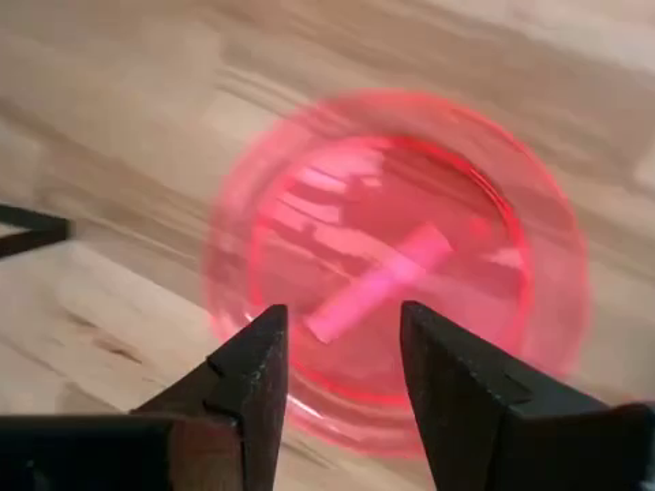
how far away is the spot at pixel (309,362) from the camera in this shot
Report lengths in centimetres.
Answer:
Close to 21.9 cm.
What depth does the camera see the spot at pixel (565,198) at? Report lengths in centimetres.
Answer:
That's 17.2 cm.
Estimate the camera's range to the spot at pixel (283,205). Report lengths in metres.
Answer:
The camera is 0.202 m from the spot at pixel (283,205).
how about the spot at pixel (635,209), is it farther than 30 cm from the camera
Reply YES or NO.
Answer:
NO
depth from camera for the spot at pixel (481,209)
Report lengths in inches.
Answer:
Somewhere near 7.1 in.
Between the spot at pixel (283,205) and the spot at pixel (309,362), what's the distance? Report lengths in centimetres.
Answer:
About 7.9 cm, straight-line.
